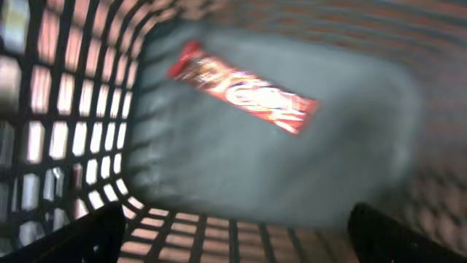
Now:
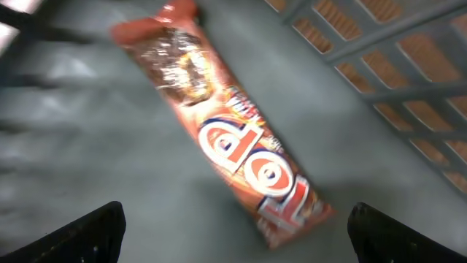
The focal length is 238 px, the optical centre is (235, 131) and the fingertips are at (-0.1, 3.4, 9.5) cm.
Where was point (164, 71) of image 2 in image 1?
[197, 78]
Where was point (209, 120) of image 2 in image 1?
[228, 88]
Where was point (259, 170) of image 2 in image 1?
[262, 98]
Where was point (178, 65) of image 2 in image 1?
[202, 72]
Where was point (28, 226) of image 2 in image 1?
[174, 187]
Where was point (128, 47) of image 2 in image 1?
[176, 78]
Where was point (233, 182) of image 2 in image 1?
[254, 110]
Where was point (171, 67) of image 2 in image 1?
[199, 75]
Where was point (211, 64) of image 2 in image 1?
[216, 63]
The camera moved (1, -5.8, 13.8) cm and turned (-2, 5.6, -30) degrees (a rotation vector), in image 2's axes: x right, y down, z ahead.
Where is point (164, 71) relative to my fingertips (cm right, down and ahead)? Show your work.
In image 1: (197, 78)
Lens distortion: small
With the camera's turn undone = (197, 78) rotated by (2, -5.6, 30) degrees = (208, 50)
Shift in x = 208 - 164 = 44 px
Pixels from centre = 208 - 235 = -27 px
Depth = (focal length · move right - pixels from centre · move ahead) / shift = (238 · 1 - (-27) · 13.8) / 44 = (238 - (-372.6)) / 44 = 610.6 / 44 = 13.9 cm
Right of the camera = (x - centre x) · depth / focal length = (164 - 235) · 13.9 / 238 = -4.1 cm
Down from the camera = (y - centre y) · depth / focal length = (71 - 131) · 13.9 / 238 = -3.5 cm
Offset = (right, down, depth) - fingertips = (-4.1, -3.5, 13.9) - (-0.1, 3.4, 9.5) = (-4.0, -6.9, 4.4) cm
Would closing now pinch that exact spot? no
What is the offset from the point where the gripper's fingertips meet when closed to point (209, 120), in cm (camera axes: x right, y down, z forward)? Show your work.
In image 1: (228, 88)
Lens distortion: small
With the camera's turn undone = (228, 88) rotated by (2, -5.6, 30) degrees = (230, 76)
Shift in y = 76 - 120 = -44 px
Pixels from centre = 76 - 131 = -55 px
Depth = (focal length · move down - pixels from centre · move ahead) / shift = (238 · (-5.8) - (-55) · 13.8) / (-44) = (-1380.4 - (-759)) / (-44) = -621.4 / (-44) = 14.1 cm
Right of the camera = (x - centre x) · depth / focal length = (209 - 235) · 14.1 / 238 = -1.5 cm
Down from the camera = (y - centre y) · depth / focal length = (120 - 131) · 14.1 / 238 = -0.7 cm
Offset = (right, down, depth) - fingertips = (-1.5, -0.7, 14.1) - (-0.1, 3.4, 9.5) = (-1.4, -4.1, 4.6) cm
Would closing now pinch that exact spot? no
